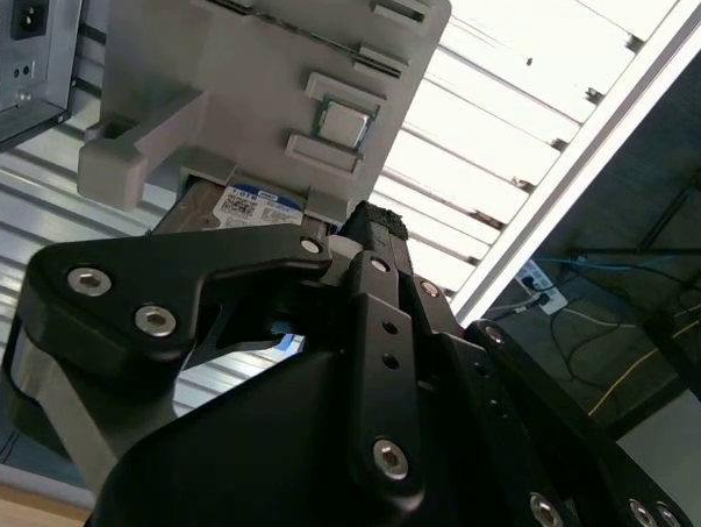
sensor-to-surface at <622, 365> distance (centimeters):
158
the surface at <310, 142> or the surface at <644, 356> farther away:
surface at <644, 356>
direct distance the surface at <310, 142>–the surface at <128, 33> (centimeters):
15
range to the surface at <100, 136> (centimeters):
32
